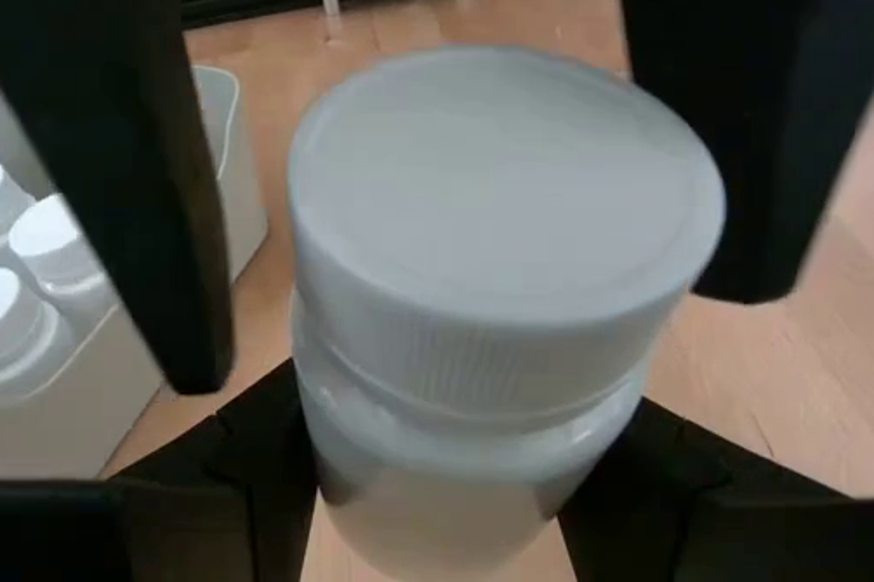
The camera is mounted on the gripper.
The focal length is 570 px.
is the white cap at x=506, y=200 over 19 millimeters wide
(Y/N)
Answer: Y.
depth of the white cap at x=506, y=200
Report lengths in mm. Answer in a sentence.
Answer: The estimated depth of the white cap at x=506, y=200 from the camera is 52 millimeters.
